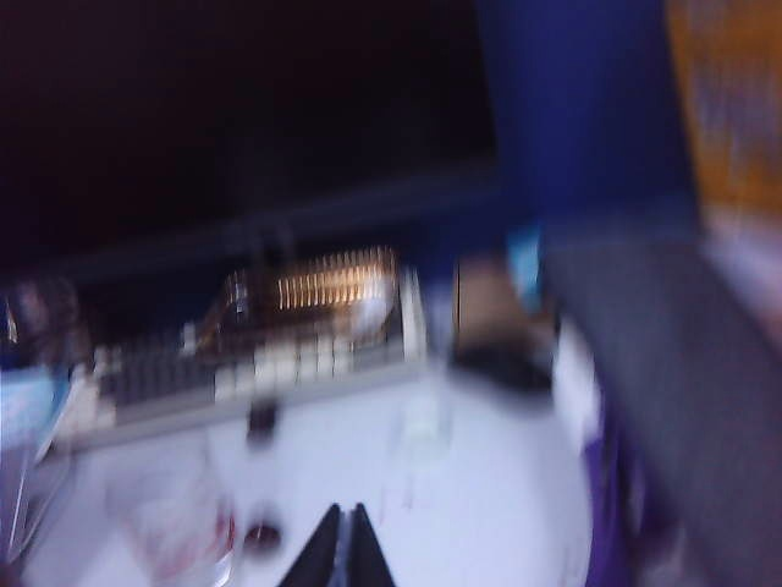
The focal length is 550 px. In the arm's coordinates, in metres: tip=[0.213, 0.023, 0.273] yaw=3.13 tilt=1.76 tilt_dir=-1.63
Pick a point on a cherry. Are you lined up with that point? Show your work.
Cherry: pixel (263, 535)
Where the gripper would land if it went straight down: below the picture
Error right in the picture: about -0.168 m
Error up in the picture: about 0.275 m
Picture right, in the arm's axes = (cos(yaw), sin(yaw)) = (cos(3.13), sin(3.13)) = (-1.000, 0.012)
Picture up, in the arm's axes = (-sin(yaw), cos(yaw)) = (-0.012, -1.000)
Move = error right * picture right + error up * picture up = -0.168 * (-1.000, 0.012) + 0.275 * (-0.012, -1.000) = (0.165, -0.277) m
Target = tip + move = (0.213, 0.023) + (0.165, -0.277) = (0.378, -0.254) m
Length of the move = sqrt(0.165^2 + (-0.277)^2) = 0.322 m
Lined up (within 0.02 m)? 0.322 >= 0.02, so no
